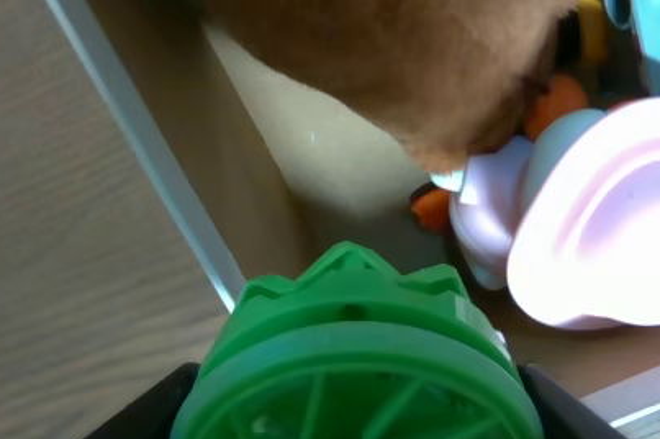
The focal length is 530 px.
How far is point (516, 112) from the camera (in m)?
0.153
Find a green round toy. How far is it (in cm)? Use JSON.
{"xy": [357, 400], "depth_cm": 6.7}
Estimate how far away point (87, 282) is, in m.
0.229
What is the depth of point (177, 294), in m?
0.230
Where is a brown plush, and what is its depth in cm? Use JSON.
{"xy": [398, 4], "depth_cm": 12.0}
